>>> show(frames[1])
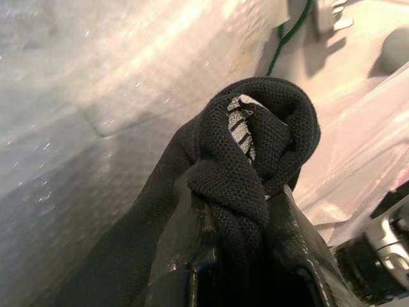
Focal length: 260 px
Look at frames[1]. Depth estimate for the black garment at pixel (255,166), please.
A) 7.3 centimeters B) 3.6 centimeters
A
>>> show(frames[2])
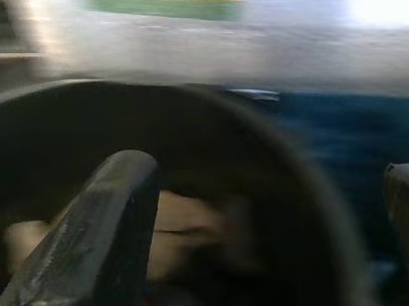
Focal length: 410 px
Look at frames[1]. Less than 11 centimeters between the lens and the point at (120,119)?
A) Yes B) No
B
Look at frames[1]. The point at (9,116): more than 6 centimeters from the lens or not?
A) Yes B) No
A
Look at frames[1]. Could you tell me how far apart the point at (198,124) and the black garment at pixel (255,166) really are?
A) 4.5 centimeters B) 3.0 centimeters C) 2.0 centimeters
C
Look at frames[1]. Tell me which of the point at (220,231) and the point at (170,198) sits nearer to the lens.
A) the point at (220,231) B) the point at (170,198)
A
